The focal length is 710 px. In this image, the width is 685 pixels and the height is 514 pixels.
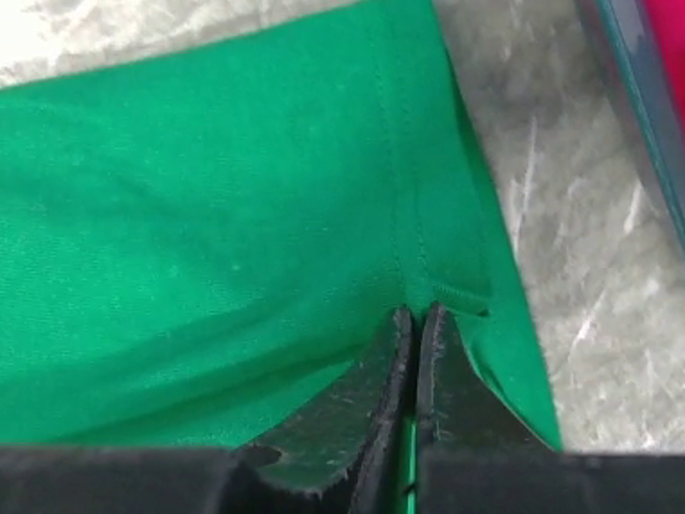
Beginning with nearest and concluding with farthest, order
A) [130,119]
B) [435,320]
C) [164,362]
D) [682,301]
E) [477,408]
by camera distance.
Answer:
1. [477,408]
2. [435,320]
3. [130,119]
4. [164,362]
5. [682,301]

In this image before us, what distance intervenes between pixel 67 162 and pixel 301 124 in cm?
6.5

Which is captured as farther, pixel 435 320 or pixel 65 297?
pixel 65 297

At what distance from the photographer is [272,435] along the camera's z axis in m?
0.09

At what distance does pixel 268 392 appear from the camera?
0.23 metres

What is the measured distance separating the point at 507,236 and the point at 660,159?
0.283 feet

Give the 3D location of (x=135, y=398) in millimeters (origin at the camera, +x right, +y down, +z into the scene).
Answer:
(-63, 43, 230)

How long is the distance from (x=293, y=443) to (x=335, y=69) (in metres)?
0.15

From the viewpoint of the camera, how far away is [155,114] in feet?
0.68

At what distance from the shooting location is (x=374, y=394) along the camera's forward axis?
98mm

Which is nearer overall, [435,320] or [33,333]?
[435,320]

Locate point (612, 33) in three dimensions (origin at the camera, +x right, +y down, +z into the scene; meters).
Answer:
(0.058, -0.048, 0.145)

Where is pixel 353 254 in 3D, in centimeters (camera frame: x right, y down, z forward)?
(0.4, -0.1, 22.7)

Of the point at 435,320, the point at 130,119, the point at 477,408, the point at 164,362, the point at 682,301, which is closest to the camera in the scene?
the point at 477,408

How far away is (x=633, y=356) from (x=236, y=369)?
14.9 cm

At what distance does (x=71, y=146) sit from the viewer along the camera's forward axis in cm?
20.7

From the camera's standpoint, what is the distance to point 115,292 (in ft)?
0.72

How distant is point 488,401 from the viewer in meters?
0.09

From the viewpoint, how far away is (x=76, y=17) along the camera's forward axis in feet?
0.65

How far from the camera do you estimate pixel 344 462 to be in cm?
7.3

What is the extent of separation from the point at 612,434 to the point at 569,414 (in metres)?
0.02

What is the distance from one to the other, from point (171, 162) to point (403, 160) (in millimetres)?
69

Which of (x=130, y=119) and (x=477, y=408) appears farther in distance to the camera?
(x=130, y=119)
